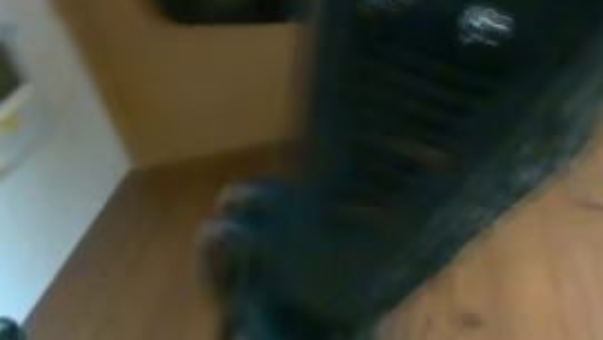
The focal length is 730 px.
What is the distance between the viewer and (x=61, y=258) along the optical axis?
33.72 inches

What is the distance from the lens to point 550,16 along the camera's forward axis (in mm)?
127

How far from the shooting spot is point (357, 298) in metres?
0.128

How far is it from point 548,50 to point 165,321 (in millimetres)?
625

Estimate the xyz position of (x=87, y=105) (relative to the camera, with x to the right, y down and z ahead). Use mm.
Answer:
(-269, -84, 958)

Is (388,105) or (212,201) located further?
(212,201)

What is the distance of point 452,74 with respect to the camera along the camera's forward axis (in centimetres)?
13.2

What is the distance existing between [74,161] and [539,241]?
566 millimetres

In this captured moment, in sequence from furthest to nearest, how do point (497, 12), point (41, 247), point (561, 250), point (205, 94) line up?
point (205, 94)
point (41, 247)
point (561, 250)
point (497, 12)

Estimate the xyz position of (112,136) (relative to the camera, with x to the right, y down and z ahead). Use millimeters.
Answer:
(-247, -46, 998)

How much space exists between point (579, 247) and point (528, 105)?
0.516m

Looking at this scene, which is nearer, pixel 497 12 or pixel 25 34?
pixel 497 12

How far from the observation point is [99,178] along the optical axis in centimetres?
95.4

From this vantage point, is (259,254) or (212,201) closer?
(259,254)

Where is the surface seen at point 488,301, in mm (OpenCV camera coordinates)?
(152, 106, 583)

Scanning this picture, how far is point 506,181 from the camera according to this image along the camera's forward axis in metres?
0.133

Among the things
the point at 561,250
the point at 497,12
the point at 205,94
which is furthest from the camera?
the point at 205,94

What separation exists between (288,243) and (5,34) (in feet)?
2.550

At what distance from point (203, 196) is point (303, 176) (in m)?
0.769

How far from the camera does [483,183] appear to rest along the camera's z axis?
0.129 meters

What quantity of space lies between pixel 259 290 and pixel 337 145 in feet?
0.102

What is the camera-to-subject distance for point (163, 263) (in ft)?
2.613

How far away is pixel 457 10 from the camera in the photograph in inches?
5.25
